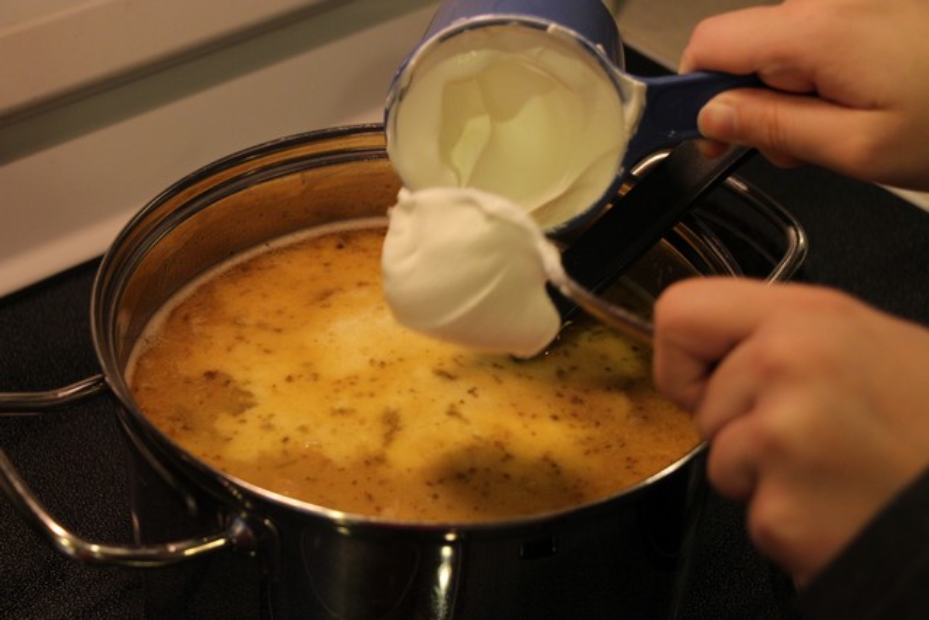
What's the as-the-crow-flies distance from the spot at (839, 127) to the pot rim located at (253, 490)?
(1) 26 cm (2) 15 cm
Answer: 1
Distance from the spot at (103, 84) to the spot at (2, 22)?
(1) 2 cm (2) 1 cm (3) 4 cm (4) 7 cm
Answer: 4
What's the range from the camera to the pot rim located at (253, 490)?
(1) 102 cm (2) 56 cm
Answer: 2
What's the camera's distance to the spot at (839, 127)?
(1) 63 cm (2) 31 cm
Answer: 1
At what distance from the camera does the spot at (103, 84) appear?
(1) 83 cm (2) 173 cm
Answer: 1
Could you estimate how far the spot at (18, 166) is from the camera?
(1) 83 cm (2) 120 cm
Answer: 1
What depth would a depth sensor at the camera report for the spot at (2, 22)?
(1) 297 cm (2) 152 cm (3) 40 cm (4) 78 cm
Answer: 4
